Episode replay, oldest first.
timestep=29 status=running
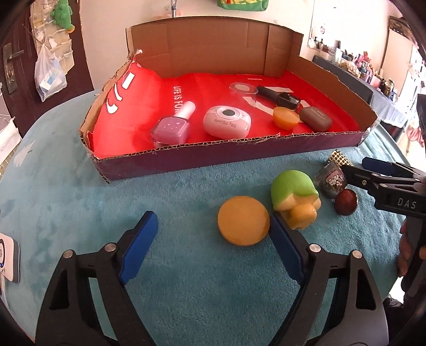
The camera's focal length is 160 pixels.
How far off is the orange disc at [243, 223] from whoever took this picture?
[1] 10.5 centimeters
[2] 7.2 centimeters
[1]
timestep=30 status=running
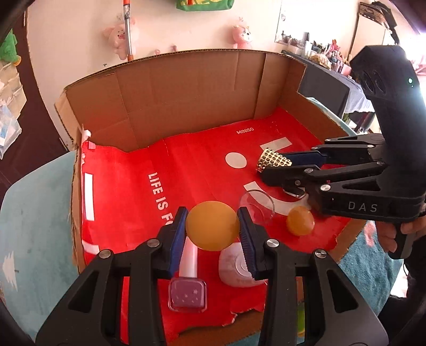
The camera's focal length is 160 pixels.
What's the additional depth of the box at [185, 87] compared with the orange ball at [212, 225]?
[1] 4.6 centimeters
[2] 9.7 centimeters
[2]
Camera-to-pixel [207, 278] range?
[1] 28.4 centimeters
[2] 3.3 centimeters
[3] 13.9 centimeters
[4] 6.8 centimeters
[3]
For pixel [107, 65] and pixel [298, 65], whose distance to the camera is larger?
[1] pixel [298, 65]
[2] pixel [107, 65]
[2]
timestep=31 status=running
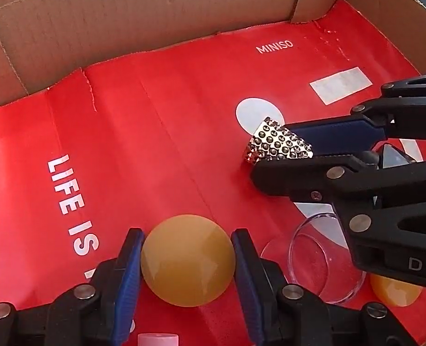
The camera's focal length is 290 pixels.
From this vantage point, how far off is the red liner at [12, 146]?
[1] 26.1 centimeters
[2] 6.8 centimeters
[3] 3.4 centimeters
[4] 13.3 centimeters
[4]
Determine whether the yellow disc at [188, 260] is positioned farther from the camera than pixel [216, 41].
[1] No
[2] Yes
[1]
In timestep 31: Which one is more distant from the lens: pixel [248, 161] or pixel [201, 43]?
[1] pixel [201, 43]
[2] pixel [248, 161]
[1]
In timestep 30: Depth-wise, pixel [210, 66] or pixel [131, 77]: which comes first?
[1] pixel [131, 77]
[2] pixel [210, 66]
[1]
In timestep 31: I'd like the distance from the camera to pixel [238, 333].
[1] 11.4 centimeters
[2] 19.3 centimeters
[1]
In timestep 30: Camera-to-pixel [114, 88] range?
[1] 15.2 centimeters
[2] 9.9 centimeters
[1]
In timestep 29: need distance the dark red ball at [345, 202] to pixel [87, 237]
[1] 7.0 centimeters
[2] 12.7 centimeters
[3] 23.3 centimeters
[3]
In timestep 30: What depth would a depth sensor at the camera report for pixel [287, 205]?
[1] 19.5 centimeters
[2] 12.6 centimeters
[1]
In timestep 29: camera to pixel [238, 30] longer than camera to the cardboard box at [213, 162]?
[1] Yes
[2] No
[1]
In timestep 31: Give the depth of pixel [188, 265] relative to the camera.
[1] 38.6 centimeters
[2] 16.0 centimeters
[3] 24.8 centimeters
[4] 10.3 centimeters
[4]
